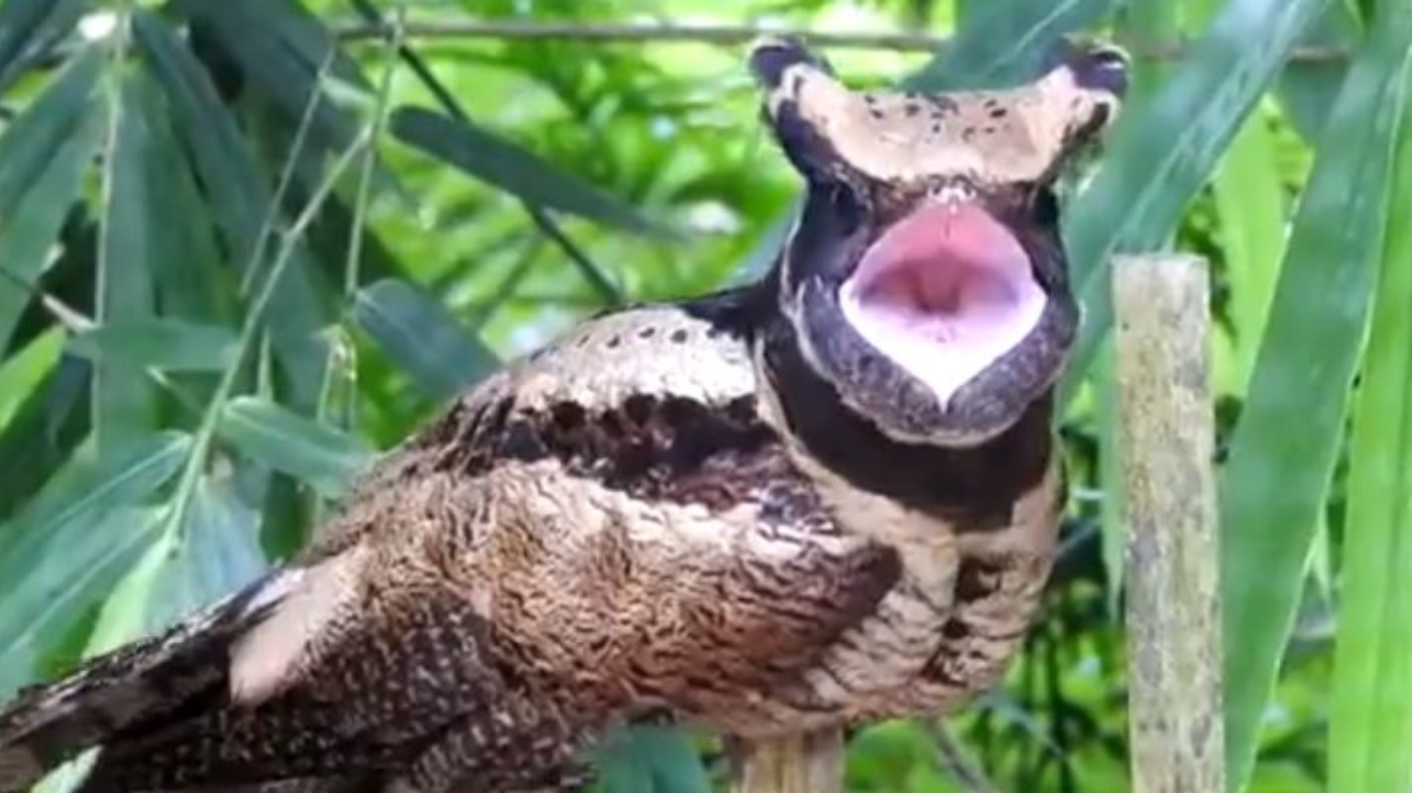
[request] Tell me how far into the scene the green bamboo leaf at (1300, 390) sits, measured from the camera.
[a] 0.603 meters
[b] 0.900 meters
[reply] [b] 0.900 meters
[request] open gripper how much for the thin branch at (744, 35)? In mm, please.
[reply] 4 millimeters
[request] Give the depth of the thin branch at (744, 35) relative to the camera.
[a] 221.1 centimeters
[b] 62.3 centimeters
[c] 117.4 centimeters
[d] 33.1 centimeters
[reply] [c] 117.4 centimeters
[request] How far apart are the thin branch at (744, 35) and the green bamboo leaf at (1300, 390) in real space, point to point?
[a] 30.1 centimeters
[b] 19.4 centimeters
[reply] [a] 30.1 centimeters
